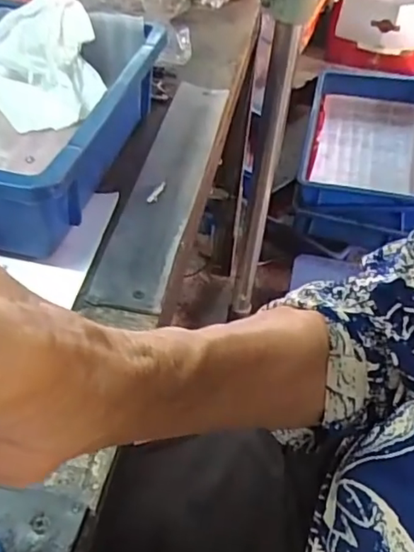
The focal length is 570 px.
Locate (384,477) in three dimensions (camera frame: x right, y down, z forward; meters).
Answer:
(0.081, 0.092, 0.252)

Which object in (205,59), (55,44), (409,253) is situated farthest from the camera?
(205,59)

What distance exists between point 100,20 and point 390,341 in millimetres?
449

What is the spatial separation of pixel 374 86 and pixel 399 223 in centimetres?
49.1

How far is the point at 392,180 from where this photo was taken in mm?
1472

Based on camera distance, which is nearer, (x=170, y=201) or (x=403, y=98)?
(x=170, y=201)

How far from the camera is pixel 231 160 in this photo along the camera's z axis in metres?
1.31

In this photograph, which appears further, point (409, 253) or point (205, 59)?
point (205, 59)

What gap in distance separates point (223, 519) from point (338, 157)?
4.194ft

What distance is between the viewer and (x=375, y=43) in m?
2.56

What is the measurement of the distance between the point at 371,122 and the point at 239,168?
484mm

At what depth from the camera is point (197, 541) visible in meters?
0.34

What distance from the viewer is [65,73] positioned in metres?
0.56

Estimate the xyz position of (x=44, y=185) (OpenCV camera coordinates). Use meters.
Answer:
(-0.101, -0.056, 0.360)

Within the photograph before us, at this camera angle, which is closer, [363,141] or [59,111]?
[59,111]

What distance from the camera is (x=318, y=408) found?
0.848 feet

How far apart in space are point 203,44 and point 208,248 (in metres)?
0.77

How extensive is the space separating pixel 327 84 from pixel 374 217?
519mm

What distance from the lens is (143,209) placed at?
0.46m

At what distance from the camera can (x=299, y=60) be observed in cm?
262.9

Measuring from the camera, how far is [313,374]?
0.25m

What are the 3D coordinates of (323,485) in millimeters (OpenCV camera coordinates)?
(70, 126, 332)

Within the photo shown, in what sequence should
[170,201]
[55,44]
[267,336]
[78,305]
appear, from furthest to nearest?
[55,44]
[170,201]
[78,305]
[267,336]
